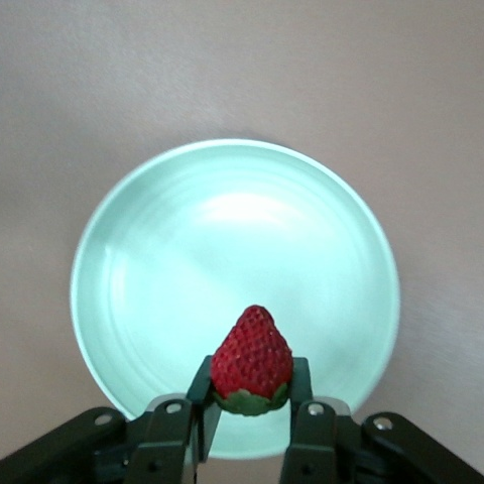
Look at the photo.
What would you say the width of the small red green-topped strawberry near <252, 363> is, in millimetres?
Answer:
29 mm.
depth check: the plate near <221, 227> vs the small red green-topped strawberry near <252, 363>, which is farther
Answer:
The plate.
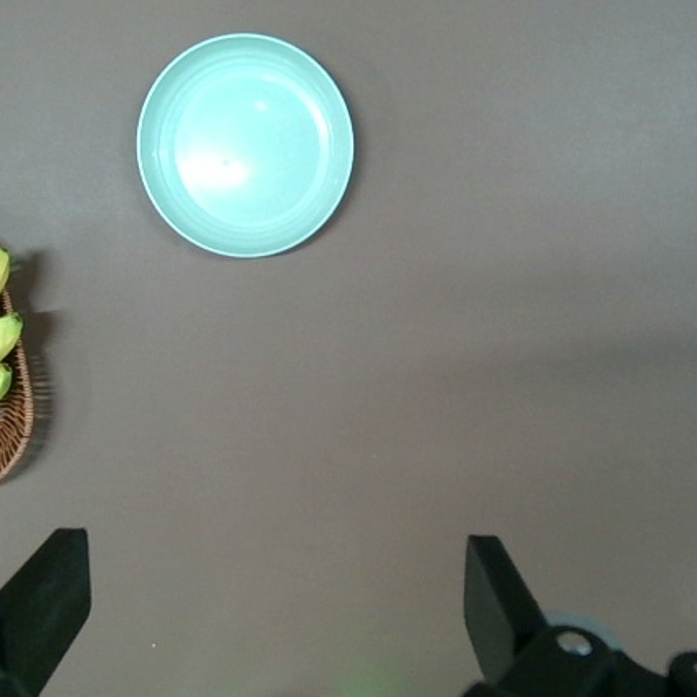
What would you say the width of the plate near <245, 132> is, in millimetres?
Answer:
197 mm.
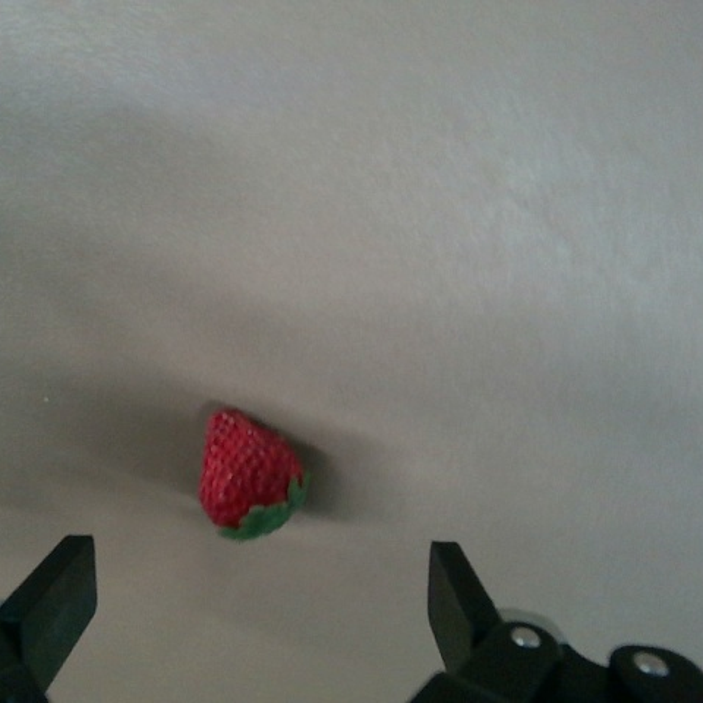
What would you say the width of the strawberry near <254, 482> is, in millimetres?
Answer:
30 mm.
